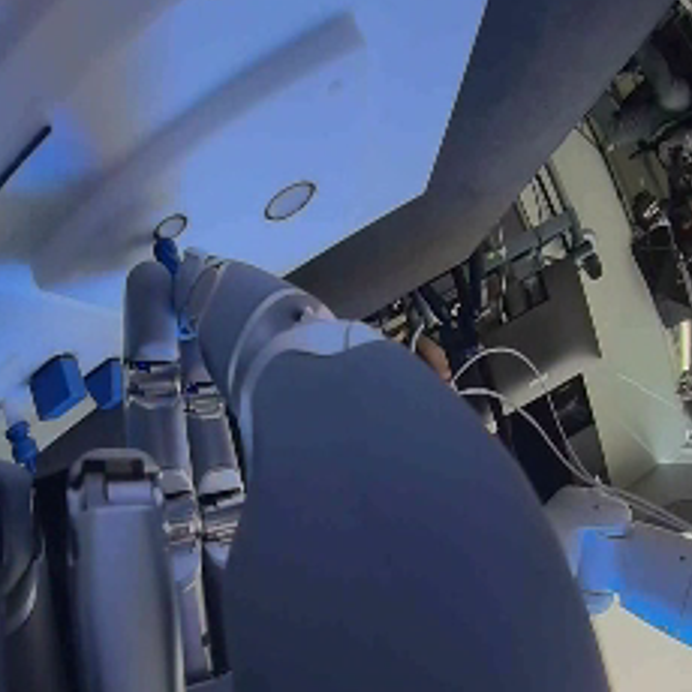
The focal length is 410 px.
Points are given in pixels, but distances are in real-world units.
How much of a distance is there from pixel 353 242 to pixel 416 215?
0.058m

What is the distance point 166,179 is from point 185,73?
0.029m

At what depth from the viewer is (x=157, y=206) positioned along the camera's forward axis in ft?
0.372

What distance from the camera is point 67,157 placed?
80mm

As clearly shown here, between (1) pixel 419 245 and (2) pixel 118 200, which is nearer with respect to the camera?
(2) pixel 118 200

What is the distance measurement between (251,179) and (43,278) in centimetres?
7.4

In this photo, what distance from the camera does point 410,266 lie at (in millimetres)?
486

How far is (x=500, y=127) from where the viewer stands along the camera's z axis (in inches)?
9.12

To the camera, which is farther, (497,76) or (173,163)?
(497,76)

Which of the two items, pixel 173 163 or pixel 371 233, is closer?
pixel 173 163

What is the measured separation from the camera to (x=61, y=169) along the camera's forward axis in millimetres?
82

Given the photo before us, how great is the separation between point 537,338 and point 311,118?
1524mm

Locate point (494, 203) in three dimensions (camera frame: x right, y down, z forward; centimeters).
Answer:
(15.3, -11.9, 40.2)

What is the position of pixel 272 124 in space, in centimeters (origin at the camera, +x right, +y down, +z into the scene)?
(-2.0, -5.2, 11.2)

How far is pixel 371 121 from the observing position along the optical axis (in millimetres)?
150

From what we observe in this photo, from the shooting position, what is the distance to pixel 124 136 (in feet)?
0.286

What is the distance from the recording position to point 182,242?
0.140 metres

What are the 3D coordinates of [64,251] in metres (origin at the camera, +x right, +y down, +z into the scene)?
(-0.084, -0.026, 0.104)

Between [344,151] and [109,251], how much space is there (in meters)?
0.091

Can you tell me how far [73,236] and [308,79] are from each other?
7.6 cm

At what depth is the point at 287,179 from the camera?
0.146 metres

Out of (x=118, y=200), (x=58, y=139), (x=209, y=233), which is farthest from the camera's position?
(x=209, y=233)

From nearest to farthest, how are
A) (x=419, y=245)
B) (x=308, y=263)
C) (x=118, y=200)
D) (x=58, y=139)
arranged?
(x=58, y=139), (x=118, y=200), (x=308, y=263), (x=419, y=245)
